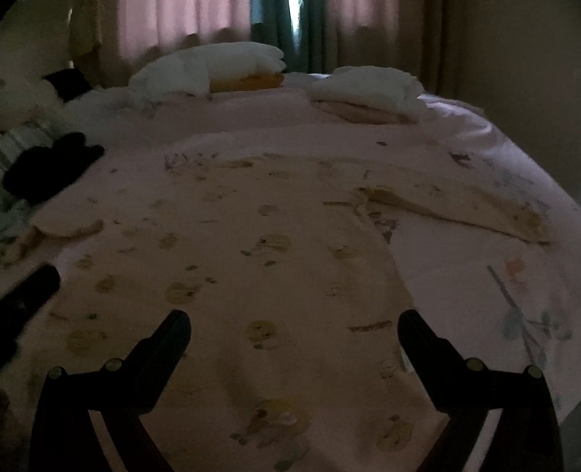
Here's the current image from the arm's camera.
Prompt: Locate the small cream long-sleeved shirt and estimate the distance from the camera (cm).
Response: column 256, row 260, 23.1cm

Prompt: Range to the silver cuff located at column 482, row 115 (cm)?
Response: silver cuff not found

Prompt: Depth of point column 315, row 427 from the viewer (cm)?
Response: 11.4

